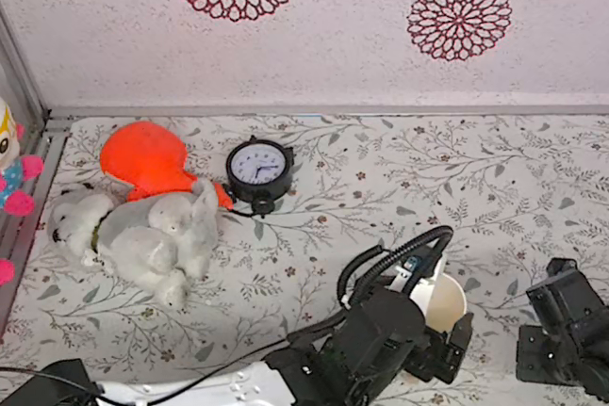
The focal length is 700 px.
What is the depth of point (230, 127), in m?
1.22
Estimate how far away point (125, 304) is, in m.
1.00
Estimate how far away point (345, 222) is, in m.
1.09
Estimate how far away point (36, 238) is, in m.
1.07
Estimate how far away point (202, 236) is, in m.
0.99
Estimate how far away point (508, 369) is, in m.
0.94
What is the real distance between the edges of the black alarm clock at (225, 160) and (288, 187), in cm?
11.4
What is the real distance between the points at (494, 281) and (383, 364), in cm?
43.3
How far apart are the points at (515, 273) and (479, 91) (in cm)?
38.5
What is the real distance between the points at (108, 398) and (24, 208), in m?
0.67
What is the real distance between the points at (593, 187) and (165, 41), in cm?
74.1
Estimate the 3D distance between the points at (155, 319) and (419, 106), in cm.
60.1
